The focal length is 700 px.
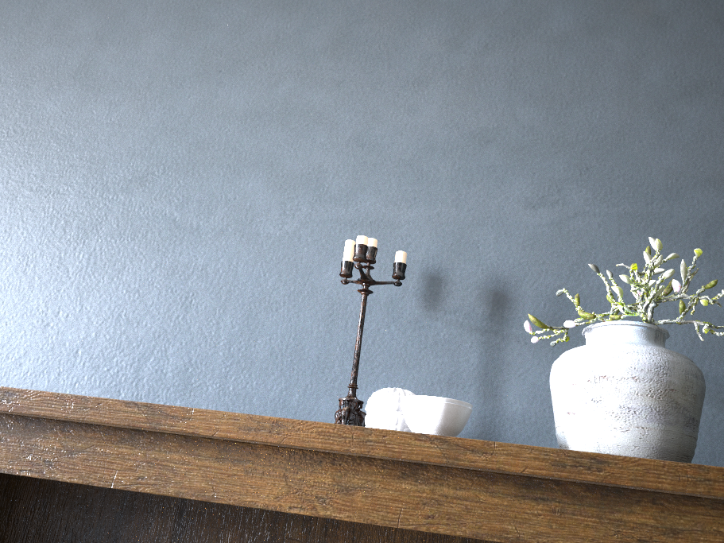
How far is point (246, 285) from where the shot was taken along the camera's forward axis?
5.40 ft

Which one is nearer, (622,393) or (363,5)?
(622,393)

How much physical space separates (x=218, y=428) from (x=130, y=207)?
2.92 feet

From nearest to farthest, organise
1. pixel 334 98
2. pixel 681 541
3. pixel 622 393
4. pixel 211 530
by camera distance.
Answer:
pixel 681 541
pixel 622 393
pixel 211 530
pixel 334 98

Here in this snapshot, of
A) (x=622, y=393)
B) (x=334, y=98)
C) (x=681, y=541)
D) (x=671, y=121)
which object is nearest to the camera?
(x=681, y=541)

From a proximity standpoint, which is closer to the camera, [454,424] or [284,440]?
[284,440]

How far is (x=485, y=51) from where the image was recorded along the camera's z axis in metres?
1.76

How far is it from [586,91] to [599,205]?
295mm

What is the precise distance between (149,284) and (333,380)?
516 millimetres

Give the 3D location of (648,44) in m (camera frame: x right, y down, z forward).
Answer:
(0.68, -0.54, 1.69)

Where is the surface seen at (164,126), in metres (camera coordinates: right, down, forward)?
(-0.52, -0.38, 1.83)

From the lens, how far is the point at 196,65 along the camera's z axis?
6.18 feet

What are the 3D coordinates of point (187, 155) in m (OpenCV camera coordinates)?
(-0.45, -0.30, 1.79)

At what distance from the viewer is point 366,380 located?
5.01 ft

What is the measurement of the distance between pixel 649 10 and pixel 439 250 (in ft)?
2.60

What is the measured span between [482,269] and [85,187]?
3.38 ft

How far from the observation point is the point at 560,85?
66.6 inches

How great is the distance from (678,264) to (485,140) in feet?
1.67

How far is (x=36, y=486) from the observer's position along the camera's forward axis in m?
1.52

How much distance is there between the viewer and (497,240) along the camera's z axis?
62.4 inches

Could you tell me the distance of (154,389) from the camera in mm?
1595

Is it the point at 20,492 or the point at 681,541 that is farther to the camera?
the point at 20,492

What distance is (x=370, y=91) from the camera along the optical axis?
5.80 ft
